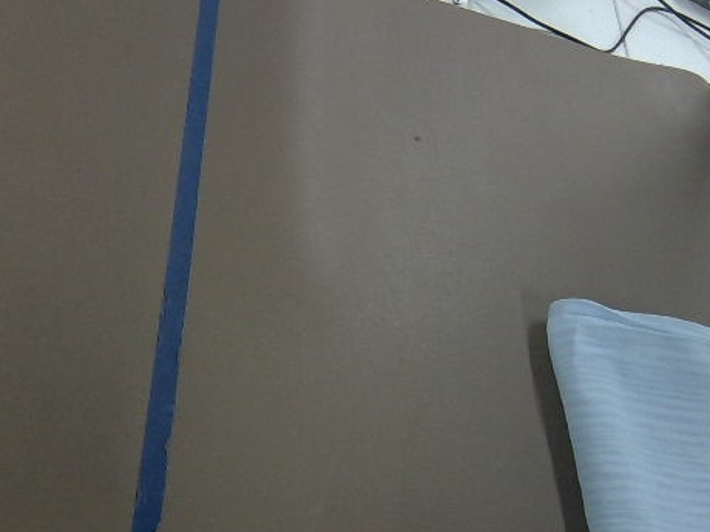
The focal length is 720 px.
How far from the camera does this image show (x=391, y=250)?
357 millimetres

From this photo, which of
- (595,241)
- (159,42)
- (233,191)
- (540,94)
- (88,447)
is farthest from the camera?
(540,94)

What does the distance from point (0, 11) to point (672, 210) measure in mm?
388

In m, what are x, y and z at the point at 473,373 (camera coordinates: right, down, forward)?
(0.056, 0.051, 0.340)

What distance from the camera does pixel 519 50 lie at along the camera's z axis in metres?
0.472

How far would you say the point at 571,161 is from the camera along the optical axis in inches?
17.30

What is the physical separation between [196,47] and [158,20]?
2.4 centimetres

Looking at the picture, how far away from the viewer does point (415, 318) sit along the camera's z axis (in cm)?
34.3

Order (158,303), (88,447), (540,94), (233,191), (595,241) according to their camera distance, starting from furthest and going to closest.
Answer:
(540,94) → (595,241) → (233,191) → (158,303) → (88,447)

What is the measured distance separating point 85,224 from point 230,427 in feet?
0.349

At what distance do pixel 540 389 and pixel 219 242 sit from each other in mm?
170

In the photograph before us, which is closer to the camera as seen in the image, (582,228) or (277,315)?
(277,315)

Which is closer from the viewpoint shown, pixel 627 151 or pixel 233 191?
pixel 233 191

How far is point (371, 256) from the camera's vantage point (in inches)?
13.80

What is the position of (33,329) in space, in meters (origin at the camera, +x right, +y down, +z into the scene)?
(-0.125, 0.025, 0.274)

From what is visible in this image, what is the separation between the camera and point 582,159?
1.455 feet

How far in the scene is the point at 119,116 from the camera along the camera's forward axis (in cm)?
33.5

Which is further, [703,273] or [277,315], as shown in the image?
[703,273]

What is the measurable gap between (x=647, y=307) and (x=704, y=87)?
215mm

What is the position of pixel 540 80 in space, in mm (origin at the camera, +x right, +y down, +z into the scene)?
(117, -117, 464)

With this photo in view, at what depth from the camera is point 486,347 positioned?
350 millimetres

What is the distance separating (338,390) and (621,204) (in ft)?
0.750

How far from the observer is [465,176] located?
0.400 metres
